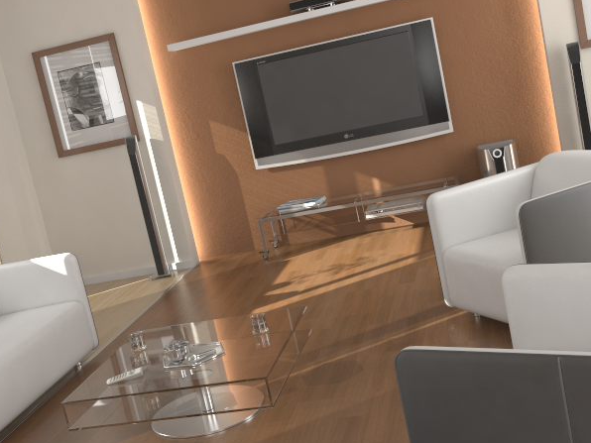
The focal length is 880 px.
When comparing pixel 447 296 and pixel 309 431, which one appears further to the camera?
pixel 447 296

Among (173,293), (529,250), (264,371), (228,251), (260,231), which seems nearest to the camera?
(264,371)

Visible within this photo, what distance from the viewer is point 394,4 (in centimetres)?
675

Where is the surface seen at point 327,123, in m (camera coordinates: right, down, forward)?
(0.25, -0.77, 6.95)

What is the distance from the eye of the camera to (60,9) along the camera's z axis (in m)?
6.99

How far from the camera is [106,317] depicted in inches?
243

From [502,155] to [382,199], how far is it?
93 cm

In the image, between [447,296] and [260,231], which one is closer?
[447,296]

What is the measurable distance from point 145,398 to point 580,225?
6.79 feet

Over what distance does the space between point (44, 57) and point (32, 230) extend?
1.42 metres

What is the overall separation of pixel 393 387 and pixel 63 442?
153cm

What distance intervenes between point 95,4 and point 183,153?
138 centimetres

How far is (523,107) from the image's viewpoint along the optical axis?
6.74 m

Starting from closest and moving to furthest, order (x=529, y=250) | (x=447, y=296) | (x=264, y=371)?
(x=264, y=371) < (x=529, y=250) < (x=447, y=296)

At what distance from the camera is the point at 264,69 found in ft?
22.8

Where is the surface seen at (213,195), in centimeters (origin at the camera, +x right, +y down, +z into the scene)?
(-69, -22, 735)

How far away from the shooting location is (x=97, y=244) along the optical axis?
737 cm

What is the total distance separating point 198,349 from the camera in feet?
13.0

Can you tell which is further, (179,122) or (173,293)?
(179,122)

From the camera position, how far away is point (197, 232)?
24.4 ft

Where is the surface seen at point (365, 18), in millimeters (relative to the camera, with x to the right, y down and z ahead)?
(537, -1569, 6809)

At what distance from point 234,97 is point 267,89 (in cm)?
31

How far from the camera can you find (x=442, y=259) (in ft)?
14.9
